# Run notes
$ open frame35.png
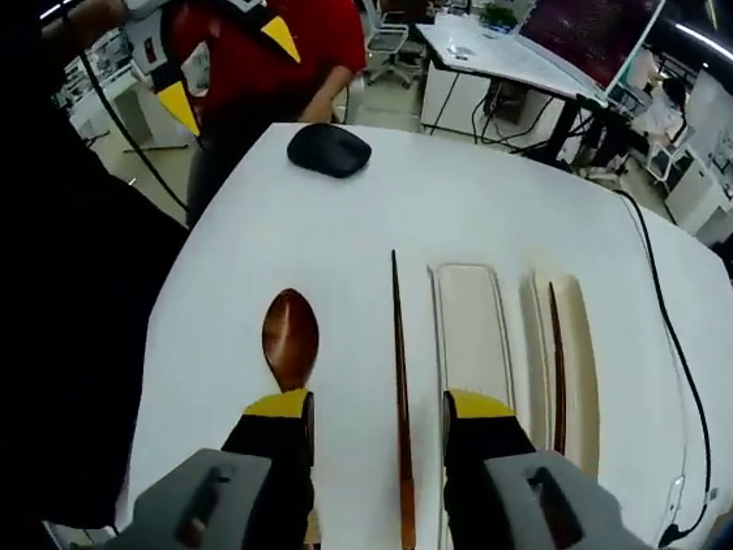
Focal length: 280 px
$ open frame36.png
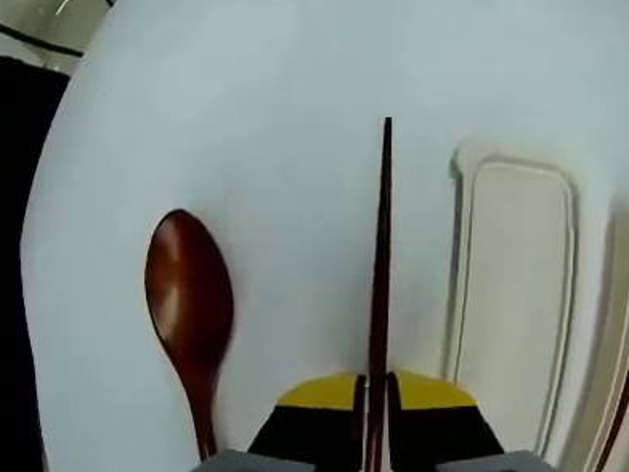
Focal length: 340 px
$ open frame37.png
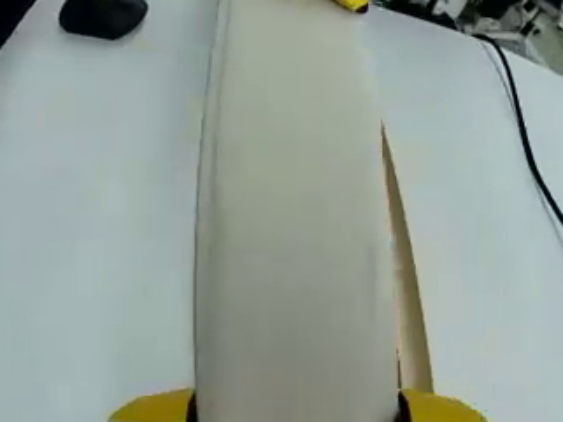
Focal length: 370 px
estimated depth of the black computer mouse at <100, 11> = 28.2 cm
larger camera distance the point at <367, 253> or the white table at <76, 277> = the white table at <76, 277>
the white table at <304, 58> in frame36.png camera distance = 13.8 cm
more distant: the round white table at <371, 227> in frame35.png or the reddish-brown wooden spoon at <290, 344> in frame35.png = the round white table
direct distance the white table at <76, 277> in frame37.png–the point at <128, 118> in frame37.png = 12.6 cm
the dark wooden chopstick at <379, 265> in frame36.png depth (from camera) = 12.5 cm
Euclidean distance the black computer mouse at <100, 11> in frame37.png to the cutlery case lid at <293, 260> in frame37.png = 32.1 cm
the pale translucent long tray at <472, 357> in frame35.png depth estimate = 17.9 cm
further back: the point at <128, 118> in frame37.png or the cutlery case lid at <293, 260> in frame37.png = the point at <128, 118> in frame37.png
